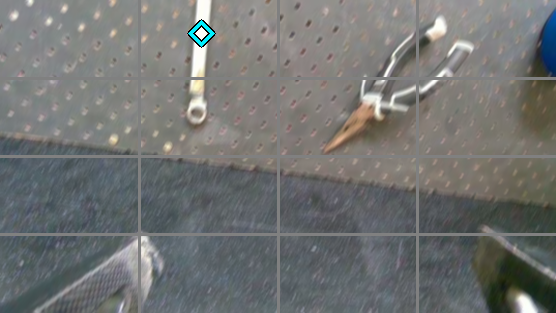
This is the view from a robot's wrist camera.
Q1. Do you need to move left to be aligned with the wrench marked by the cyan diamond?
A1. Yes.

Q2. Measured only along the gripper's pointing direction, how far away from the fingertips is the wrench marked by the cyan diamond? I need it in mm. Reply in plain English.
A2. Approx. 222 mm.

